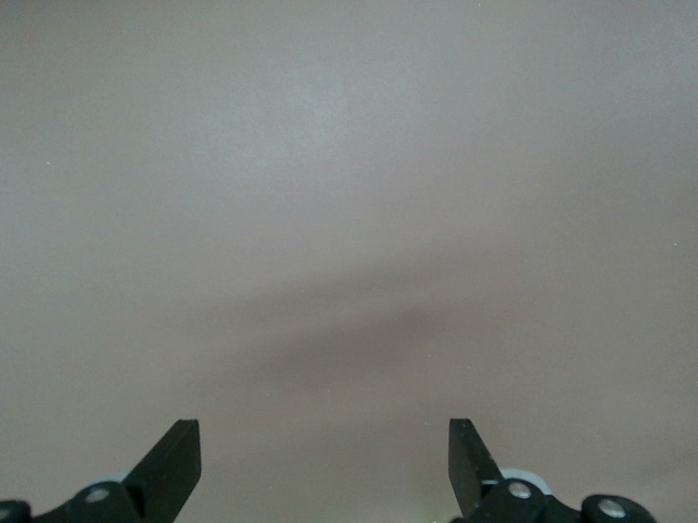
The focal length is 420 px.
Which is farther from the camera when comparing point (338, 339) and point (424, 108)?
point (338, 339)

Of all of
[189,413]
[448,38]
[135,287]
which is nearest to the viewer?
[448,38]

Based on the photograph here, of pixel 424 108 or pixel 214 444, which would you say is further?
pixel 214 444

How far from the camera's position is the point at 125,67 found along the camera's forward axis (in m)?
0.508

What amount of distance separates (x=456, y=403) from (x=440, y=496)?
15.7cm

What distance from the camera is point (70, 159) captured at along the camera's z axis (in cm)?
52.4

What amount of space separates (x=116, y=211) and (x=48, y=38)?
21.2cm

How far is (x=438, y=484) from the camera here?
2.117 feet

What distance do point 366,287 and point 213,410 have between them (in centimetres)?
28.2

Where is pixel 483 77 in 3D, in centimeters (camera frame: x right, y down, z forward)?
(16.8, -24.1, 53.7)

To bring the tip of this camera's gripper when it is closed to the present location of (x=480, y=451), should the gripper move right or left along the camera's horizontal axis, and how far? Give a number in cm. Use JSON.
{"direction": "right", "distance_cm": 4.8}

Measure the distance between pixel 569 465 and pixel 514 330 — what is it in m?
0.248

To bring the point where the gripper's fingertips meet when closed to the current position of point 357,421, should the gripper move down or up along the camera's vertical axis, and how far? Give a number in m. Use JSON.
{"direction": "down", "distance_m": 0.164}

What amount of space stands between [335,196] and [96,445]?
49.1cm

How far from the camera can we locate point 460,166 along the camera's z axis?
0.556m

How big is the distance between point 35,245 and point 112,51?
26.4 centimetres

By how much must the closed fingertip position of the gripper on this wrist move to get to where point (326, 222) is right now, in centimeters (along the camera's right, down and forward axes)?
(-2.4, -12.0, 39.5)

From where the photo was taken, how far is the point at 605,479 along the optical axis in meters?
0.662

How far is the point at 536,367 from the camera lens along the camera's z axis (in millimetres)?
618

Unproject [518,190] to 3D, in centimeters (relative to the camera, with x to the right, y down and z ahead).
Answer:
(22.4, -10.3, 56.7)

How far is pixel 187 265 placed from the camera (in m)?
0.559

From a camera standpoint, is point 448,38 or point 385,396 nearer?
point 448,38

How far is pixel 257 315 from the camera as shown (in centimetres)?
57.8

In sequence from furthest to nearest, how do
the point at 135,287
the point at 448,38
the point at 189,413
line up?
the point at 189,413, the point at 135,287, the point at 448,38

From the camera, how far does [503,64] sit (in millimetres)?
535

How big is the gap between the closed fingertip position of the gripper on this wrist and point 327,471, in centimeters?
52.6

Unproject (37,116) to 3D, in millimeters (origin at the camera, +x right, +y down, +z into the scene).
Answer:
(-385, -184, 513)
